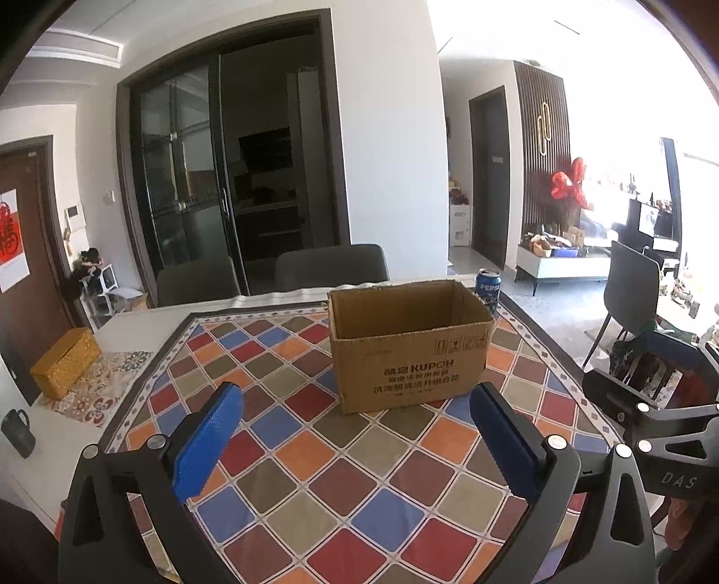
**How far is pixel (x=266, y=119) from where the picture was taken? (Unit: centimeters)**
About 258.7 centimeters.

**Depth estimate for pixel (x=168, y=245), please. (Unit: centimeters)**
About 162.9 centimeters.

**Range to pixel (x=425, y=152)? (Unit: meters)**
About 1.357 meters.

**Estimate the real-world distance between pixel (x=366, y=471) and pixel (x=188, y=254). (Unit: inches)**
About 74.3 inches.

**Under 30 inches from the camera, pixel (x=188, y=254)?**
Nope.

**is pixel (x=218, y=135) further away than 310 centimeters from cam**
Nope.

